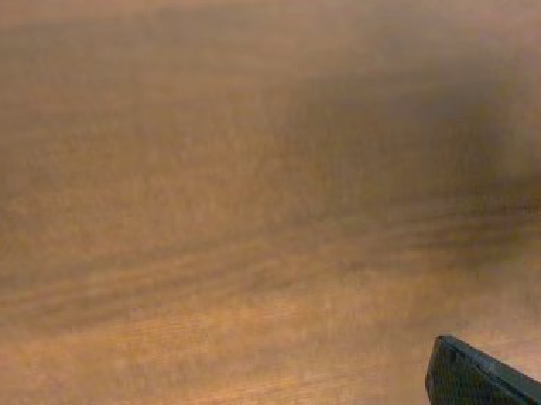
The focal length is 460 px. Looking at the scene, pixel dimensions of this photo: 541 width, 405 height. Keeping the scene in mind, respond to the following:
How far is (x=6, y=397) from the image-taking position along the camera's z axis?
0.25 metres

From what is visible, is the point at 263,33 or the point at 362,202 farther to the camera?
the point at 263,33

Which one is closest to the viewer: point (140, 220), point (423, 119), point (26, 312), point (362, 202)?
point (26, 312)

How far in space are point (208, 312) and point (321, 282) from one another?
79 millimetres

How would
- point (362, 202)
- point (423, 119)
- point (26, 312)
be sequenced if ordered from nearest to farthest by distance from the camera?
point (26, 312) < point (362, 202) < point (423, 119)

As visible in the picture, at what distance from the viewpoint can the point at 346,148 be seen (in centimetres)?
37.1

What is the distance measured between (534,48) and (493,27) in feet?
0.13

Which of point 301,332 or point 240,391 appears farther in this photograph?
point 301,332

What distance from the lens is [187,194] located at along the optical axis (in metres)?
0.33

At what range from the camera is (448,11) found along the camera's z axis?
460mm

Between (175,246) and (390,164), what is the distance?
177 mm

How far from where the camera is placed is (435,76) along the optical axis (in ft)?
1.38

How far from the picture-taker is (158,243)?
1.020 ft

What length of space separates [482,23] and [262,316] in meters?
0.36

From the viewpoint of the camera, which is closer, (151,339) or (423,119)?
(151,339)

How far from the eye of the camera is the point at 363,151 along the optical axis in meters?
0.37

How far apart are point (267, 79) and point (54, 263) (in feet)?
0.74

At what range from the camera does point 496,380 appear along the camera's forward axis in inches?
3.13

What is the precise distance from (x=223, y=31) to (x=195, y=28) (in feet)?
0.08

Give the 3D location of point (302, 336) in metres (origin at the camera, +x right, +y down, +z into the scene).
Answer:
(0.020, 0.086, 0.298)

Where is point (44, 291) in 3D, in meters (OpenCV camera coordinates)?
(-0.148, 0.058, 0.283)

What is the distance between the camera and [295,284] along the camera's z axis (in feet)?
1.03

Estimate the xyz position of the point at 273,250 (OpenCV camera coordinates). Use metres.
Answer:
(0.001, 0.033, 0.322)
